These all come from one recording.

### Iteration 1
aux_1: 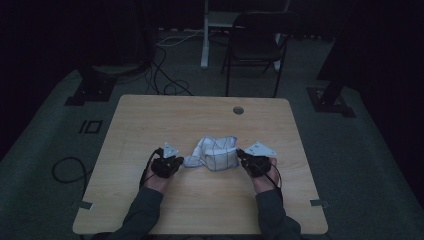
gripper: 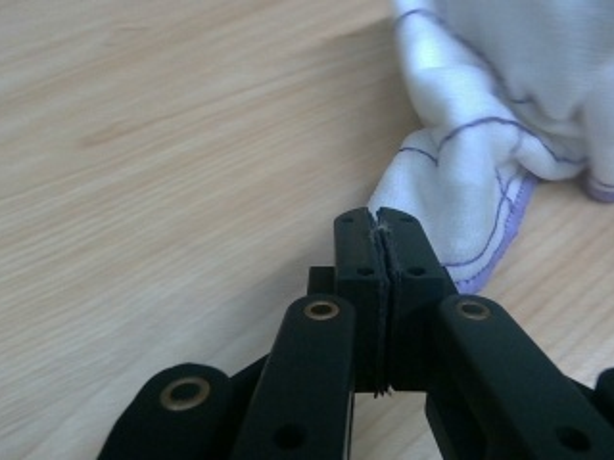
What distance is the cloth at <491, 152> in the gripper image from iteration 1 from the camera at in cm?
Approx. 13.6 cm

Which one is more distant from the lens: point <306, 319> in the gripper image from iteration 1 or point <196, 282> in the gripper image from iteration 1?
Point <196, 282> in the gripper image from iteration 1


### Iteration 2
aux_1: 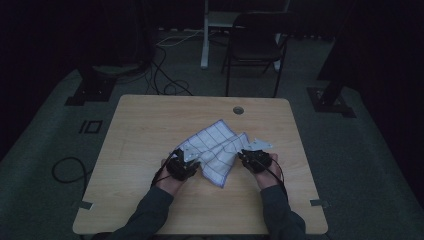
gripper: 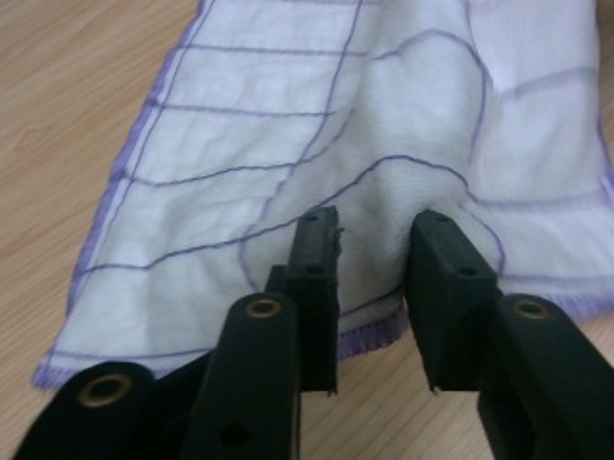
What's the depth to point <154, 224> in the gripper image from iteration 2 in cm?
Approx. 18.6 cm

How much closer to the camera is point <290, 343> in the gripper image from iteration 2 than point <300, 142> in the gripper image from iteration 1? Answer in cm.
10.8 cm

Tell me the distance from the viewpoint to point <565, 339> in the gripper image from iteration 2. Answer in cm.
Approx. 6.0 cm

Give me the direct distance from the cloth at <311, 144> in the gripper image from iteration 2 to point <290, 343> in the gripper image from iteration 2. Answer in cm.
Approx. 13.9 cm

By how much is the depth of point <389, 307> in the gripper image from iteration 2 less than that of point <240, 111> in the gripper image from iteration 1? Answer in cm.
6.7 cm

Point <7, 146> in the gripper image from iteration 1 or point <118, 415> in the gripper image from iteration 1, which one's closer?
Point <118, 415> in the gripper image from iteration 1

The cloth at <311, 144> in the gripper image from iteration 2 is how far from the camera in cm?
Approx. 19.0 cm

